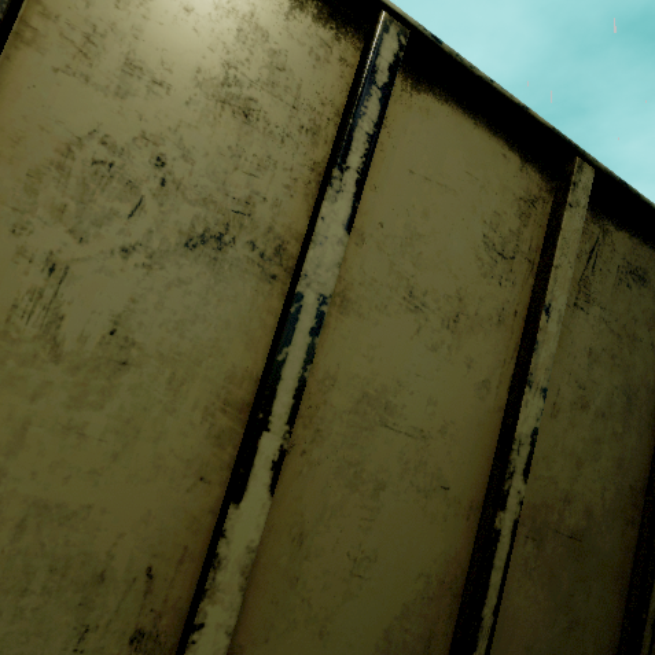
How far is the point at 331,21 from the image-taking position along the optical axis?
5.59 ft

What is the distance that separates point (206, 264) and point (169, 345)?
29 cm

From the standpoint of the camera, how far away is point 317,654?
1.55 meters

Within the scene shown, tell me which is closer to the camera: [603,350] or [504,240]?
[504,240]

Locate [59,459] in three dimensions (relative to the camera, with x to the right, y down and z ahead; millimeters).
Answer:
(-779, 383, 1202)

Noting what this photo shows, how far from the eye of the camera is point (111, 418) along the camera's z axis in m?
1.27

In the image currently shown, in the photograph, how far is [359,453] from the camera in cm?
167

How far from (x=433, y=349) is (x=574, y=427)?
37.6 inches

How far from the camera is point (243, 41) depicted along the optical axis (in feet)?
5.04

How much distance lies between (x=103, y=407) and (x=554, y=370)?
6.51 ft

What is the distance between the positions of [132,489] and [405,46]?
76.4 inches

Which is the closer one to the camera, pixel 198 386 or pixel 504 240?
pixel 198 386

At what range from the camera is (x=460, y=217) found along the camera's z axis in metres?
1.96

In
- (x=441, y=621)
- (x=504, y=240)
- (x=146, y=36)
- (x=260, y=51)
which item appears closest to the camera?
(x=146, y=36)

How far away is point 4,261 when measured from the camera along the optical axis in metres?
1.17

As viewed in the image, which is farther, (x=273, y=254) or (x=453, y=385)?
(x=453, y=385)

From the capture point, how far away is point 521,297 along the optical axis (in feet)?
6.92

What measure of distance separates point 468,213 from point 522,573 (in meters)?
1.64

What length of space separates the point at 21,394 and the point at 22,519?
1.16 ft

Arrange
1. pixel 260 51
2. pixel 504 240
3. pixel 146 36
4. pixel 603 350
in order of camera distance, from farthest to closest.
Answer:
1. pixel 603 350
2. pixel 504 240
3. pixel 260 51
4. pixel 146 36

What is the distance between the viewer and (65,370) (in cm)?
122

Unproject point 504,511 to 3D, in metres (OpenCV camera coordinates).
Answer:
(0.74, 0.78, 1.89)

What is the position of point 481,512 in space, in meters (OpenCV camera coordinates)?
(0.66, 0.81, 1.94)
